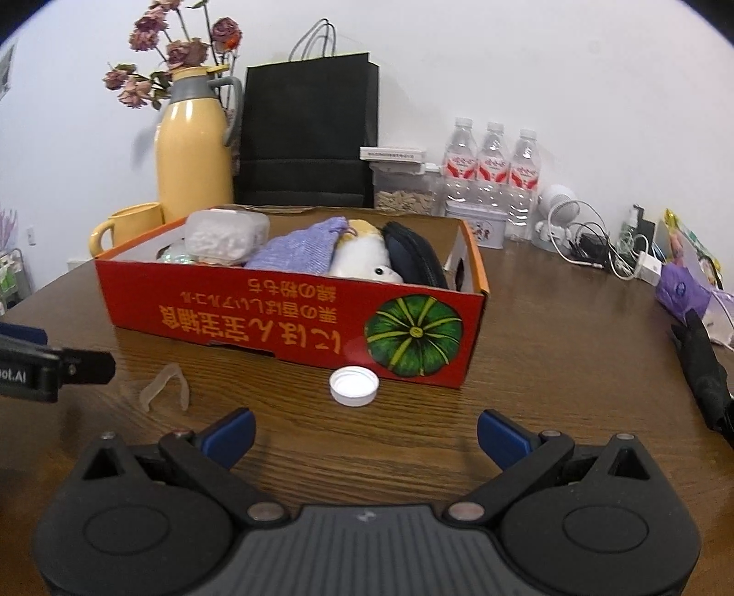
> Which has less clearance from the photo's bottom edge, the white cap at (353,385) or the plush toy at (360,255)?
the white cap
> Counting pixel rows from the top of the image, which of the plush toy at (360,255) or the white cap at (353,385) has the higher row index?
the white cap
